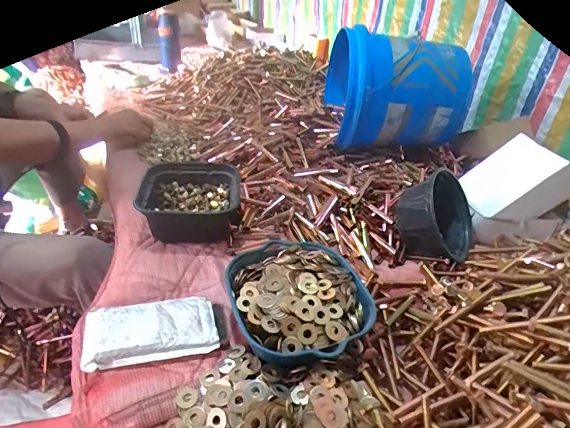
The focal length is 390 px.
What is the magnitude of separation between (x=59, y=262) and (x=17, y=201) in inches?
25.74

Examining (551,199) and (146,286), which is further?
(551,199)

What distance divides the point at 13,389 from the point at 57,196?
1.719 feet

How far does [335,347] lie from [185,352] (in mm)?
191

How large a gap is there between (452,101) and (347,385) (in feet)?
2.034

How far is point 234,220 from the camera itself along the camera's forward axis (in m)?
0.711

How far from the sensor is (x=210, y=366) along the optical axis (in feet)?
1.639

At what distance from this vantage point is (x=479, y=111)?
1.115 metres

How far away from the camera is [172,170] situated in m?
0.753

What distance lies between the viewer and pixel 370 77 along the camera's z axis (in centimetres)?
80.5

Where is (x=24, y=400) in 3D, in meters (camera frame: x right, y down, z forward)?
(-0.586, 0.420, 0.888)

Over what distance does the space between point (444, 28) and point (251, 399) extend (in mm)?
1168

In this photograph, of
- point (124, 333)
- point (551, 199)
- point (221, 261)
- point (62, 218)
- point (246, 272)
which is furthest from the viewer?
point (62, 218)

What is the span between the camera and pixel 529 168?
29.28 inches

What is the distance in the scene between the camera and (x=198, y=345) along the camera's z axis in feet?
1.667

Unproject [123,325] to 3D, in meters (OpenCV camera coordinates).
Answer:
(-0.206, 0.143, 0.504)

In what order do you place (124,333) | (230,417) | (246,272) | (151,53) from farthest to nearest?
(151,53) → (246,272) → (124,333) → (230,417)

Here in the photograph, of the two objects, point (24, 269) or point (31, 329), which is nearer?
point (24, 269)

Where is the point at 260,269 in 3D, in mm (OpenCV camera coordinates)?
(-36, 80, 572)

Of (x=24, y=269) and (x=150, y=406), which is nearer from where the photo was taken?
(x=150, y=406)

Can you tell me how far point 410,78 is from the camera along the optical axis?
2.701 ft

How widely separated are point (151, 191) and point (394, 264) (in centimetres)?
45.4

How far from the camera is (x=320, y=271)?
22.28 inches
